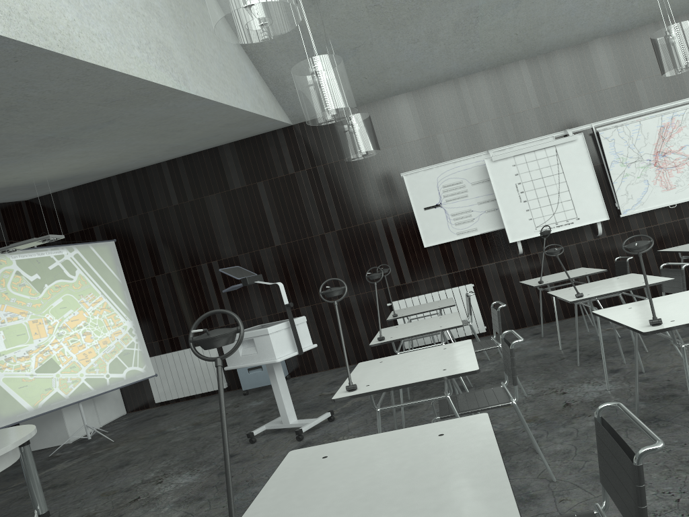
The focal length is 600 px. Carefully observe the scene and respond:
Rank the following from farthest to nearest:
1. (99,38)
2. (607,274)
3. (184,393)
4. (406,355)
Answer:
(184,393)
(607,274)
(406,355)
(99,38)

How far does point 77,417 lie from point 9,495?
6.81 feet

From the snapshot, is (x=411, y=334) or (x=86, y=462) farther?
(x=86, y=462)

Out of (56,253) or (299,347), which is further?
(56,253)

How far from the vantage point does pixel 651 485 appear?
2.62 metres

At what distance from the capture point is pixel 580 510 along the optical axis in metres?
2.56

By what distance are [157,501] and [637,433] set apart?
3.08m

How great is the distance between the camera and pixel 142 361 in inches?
294

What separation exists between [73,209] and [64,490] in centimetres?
455

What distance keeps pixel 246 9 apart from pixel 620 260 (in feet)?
20.8

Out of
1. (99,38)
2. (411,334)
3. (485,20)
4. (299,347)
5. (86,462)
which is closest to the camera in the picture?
(99,38)

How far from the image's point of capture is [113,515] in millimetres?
4015

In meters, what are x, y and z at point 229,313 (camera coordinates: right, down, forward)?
(-0.30, 0.14, 1.54)

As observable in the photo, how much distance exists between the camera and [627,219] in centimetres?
728

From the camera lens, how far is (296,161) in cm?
791

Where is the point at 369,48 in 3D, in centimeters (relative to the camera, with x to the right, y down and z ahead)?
(29, -237, 675)

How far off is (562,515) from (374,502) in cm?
60

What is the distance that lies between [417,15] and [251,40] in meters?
4.33

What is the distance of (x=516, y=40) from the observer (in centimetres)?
710

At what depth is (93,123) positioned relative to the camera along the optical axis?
4.37 meters

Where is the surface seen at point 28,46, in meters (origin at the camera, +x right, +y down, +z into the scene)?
(-1.31, -0.88, 2.47)

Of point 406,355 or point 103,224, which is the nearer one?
point 406,355

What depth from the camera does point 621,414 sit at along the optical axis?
3589 millimetres
